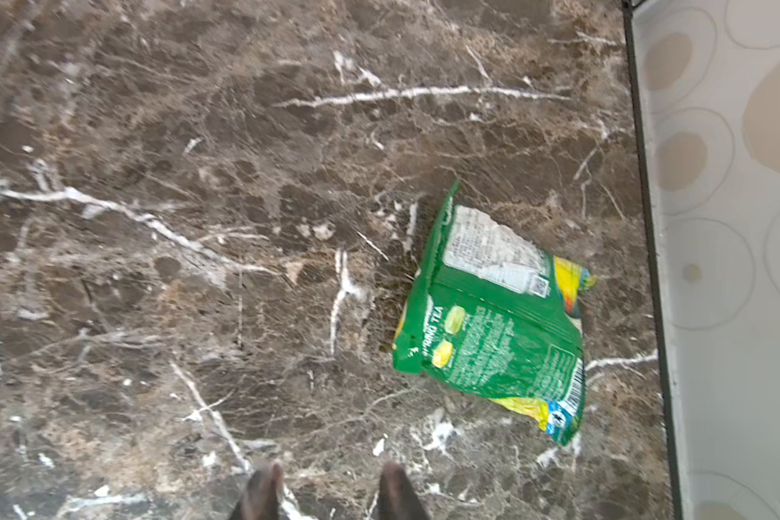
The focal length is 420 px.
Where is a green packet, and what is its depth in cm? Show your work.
Pixel: (489, 330)
Endpoints: (418, 272), (582, 346)
Apparent size = √((582 - 418)² + (346 - 272)²) = 180 px
Actual size ≈ 12.4 cm
Distance = focal length · actual size / apparent size = 420 · 12.4 / 180 = 28.9 cm
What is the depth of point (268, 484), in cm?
8.8
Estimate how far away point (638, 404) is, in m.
0.347
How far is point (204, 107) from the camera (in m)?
0.307
